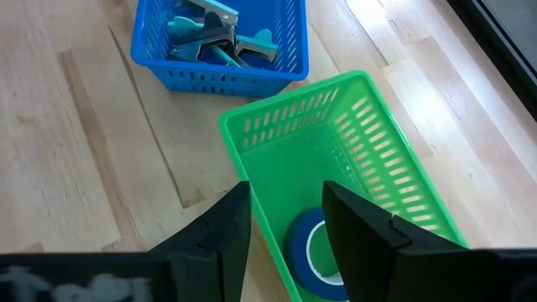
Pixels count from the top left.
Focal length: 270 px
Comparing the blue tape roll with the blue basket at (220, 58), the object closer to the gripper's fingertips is the blue tape roll.
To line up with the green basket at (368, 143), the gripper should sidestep right.
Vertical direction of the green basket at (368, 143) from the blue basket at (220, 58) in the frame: down
